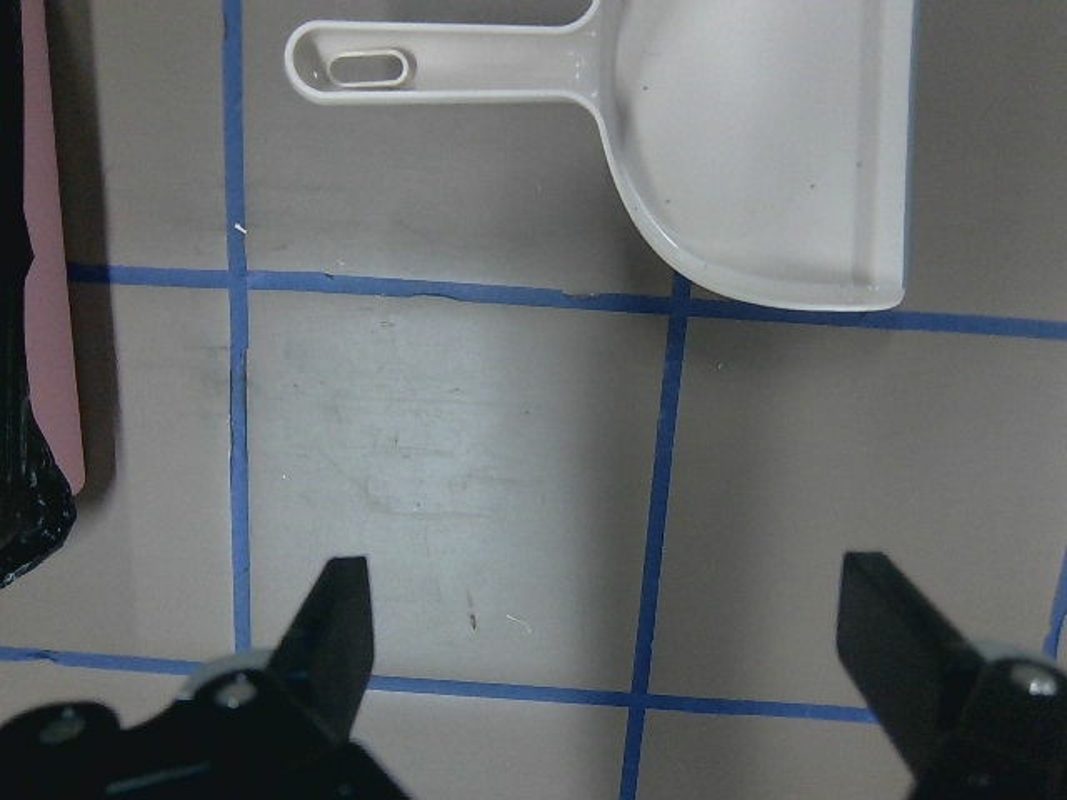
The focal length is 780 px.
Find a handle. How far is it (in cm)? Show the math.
Position in the image: (339, 62)
Endpoints: (285, 62), (600, 52)
Apparent size = sqrt((600 - 285)^2 + (62 - 52)^2) = 315 px
Physical size: about 14.8 cm
Depth = focal length * physical size / apparent size = 780 * 14.8 / 315 = 36.6 cm
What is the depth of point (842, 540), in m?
0.445
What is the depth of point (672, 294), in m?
0.419
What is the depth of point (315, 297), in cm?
42.4
